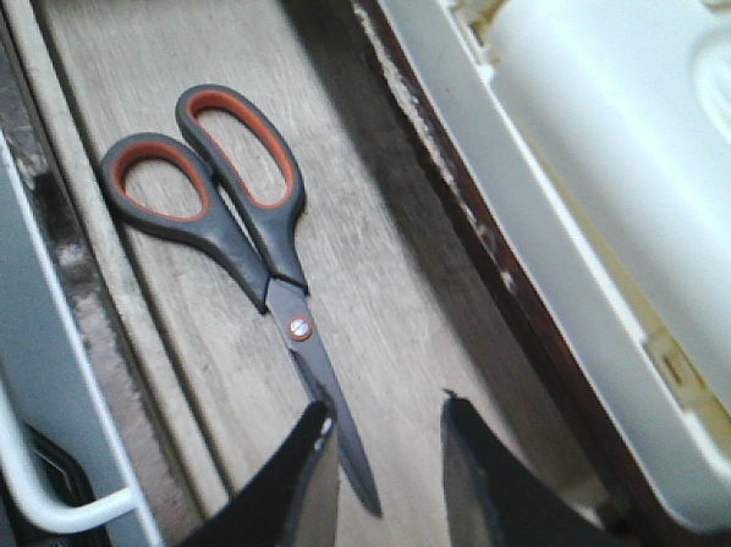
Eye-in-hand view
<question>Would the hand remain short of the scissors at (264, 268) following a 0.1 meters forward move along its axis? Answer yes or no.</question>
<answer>yes</answer>
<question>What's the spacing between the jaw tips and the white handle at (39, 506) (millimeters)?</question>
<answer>129</answer>
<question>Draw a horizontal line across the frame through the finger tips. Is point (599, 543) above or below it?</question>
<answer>below</answer>
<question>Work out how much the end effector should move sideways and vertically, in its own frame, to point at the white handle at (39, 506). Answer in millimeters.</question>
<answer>left: 106 and down: 56</answer>
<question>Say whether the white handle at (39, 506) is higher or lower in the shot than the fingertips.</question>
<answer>lower</answer>
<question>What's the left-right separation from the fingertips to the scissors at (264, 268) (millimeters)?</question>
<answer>left: 55</answer>
